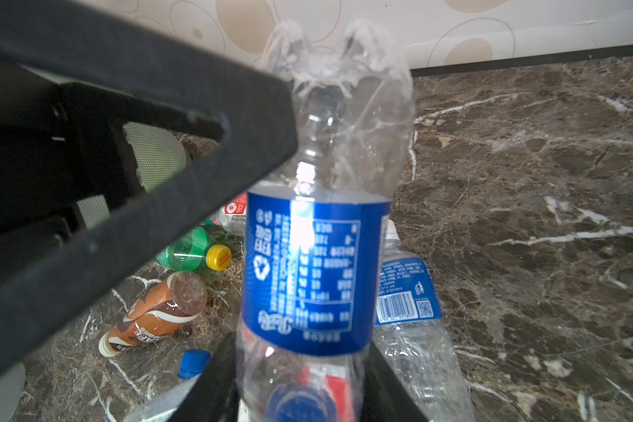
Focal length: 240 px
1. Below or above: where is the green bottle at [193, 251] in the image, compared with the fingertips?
Above.
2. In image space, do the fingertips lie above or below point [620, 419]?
Above.
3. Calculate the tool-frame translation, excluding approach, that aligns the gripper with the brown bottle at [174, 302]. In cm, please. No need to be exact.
Left by 14 centimeters, then down by 12 centimeters.
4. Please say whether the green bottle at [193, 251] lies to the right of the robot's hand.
No.
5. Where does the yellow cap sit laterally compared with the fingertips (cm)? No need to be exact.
Left by 10 centimeters.
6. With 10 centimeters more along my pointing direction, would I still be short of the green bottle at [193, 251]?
Yes.
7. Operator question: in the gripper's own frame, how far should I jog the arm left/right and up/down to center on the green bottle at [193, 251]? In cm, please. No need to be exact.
Left by 14 centimeters, then down by 10 centimeters.
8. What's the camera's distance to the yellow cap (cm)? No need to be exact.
30 centimeters.
